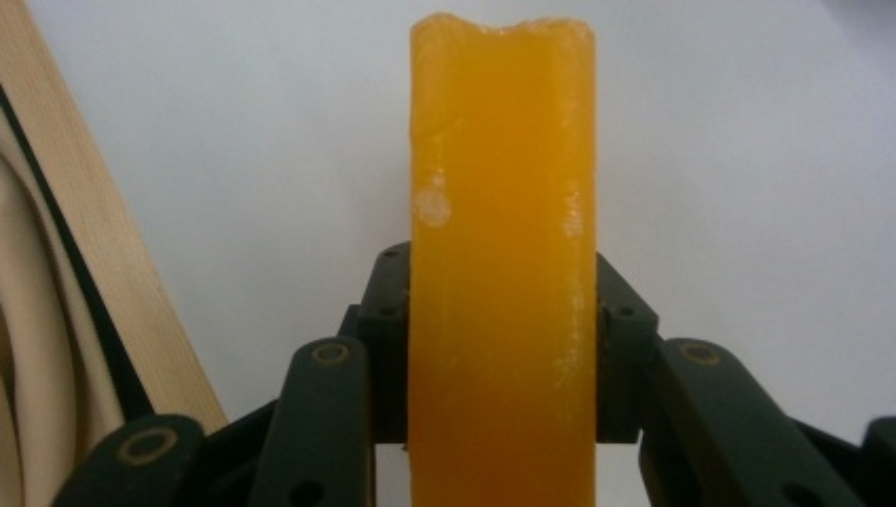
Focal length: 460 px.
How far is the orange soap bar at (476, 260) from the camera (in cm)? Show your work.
True size ≈ 3.0 cm
Edge pixels: (413, 260), (594, 260)
Apparent size = 594 − 413 = 181 px
Distance from the camera = focal length × true size / apparent size = 460 × 3.0 / 181 = 7.6 cm
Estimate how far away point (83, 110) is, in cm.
16.0
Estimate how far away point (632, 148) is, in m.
0.156
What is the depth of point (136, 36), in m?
0.162
